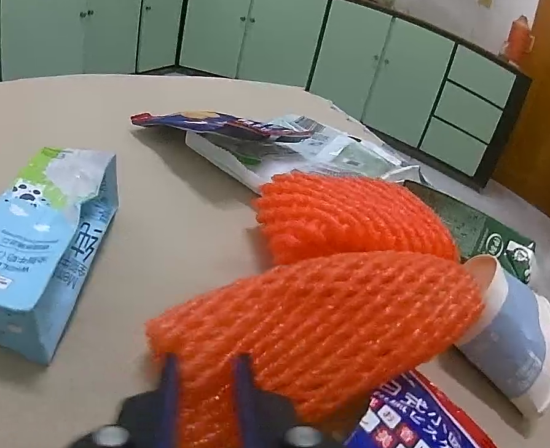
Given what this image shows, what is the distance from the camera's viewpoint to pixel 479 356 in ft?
0.546

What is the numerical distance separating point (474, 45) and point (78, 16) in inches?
80.61

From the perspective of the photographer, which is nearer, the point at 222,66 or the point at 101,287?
the point at 101,287

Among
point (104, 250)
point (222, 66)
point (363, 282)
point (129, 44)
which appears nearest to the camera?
point (363, 282)

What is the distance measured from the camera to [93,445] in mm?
63

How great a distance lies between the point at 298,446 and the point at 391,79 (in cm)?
223.5

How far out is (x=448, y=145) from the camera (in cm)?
204.0

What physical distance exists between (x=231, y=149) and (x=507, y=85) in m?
2.131

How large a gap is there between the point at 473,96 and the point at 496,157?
14.50 inches

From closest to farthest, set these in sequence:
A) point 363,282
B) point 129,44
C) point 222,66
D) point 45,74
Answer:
1. point 363,282
2. point 45,74
3. point 129,44
4. point 222,66

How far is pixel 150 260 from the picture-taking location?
0.604 ft

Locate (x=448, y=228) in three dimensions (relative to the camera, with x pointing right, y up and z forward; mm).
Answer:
(125, 0, 251)

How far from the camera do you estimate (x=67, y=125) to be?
293mm

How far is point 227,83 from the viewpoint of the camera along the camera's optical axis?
1.578 ft

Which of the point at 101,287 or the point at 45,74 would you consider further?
the point at 45,74

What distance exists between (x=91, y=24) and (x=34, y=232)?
6.438 ft

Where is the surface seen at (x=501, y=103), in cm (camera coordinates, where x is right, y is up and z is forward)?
(129.9, 71.2, 178.8)

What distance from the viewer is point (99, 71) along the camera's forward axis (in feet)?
5.932

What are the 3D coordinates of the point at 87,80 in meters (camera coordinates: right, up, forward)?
(-0.222, 0.186, 0.406)

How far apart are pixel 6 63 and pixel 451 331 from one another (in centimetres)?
179.5

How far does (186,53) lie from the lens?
2.406m

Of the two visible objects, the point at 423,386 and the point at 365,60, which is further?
the point at 365,60

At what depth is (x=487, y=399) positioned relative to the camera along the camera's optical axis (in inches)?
6.51
